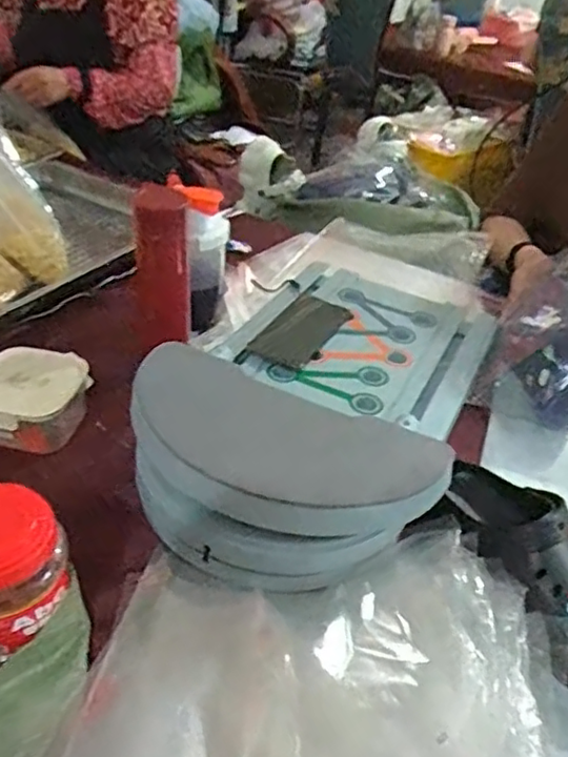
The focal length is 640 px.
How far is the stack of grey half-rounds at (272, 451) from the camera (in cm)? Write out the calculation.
Edges: (132, 382), (439, 500)
Real size ≈ 31.8 cm
Apparent size = √((439 − 132)² + (500 − 382)²) = 329 px
Depth = focal length × real size ÷ apparent size = 640 × 31.8 ÷ 329 = 61.9 cm
